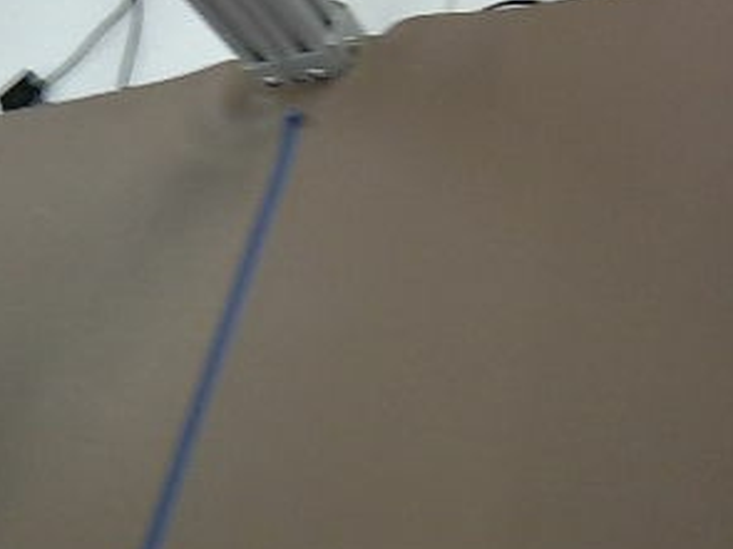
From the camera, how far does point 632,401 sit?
1.616 ft

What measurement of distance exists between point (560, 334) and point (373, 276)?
0.361 ft

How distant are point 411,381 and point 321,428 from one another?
0.050 meters

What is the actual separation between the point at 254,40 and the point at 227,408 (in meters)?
0.219

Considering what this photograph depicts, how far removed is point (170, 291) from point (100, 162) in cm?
13.7

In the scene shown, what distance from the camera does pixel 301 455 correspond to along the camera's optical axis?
21.80 inches

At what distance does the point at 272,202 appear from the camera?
65.1 cm

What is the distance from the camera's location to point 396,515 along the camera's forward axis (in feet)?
1.692

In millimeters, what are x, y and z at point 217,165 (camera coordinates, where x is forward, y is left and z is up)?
(688, 90, 66)

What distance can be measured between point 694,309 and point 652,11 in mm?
179

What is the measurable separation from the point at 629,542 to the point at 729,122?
202 mm

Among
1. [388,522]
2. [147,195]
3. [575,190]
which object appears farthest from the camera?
[147,195]

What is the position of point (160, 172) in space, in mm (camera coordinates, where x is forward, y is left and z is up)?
(707, 128, 63)

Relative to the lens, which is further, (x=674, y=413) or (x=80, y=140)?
(x=80, y=140)

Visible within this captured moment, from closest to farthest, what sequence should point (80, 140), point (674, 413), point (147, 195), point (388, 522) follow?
point (674, 413), point (388, 522), point (147, 195), point (80, 140)

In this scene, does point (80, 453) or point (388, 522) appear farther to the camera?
point (80, 453)

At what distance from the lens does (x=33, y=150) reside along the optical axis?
30.67 inches

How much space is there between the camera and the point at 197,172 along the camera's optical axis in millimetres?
692

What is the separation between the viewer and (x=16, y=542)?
599 mm

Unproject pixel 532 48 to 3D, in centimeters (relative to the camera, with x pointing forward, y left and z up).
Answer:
(62.5, -9.0, 12.2)

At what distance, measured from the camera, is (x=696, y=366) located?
48.5cm

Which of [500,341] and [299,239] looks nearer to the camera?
[500,341]

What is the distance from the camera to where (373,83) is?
666 mm
